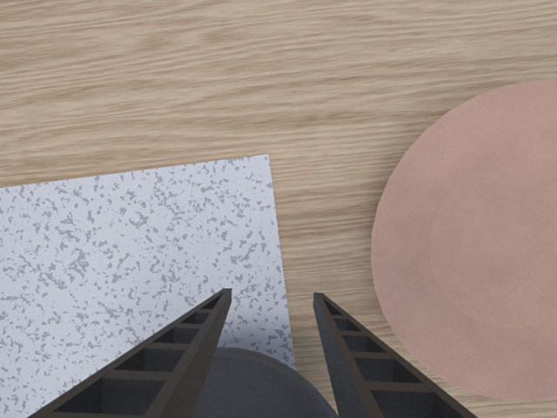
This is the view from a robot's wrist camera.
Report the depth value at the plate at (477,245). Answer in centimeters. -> 21.7 cm.
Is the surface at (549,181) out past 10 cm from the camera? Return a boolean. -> True
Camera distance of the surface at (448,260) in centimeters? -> 21.8 cm.
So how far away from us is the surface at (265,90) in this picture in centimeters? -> 21.3 cm.
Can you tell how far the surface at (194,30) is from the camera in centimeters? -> 21.0 cm.
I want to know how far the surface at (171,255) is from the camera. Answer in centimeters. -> 22.5 cm.
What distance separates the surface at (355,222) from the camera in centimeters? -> 22.1 cm.
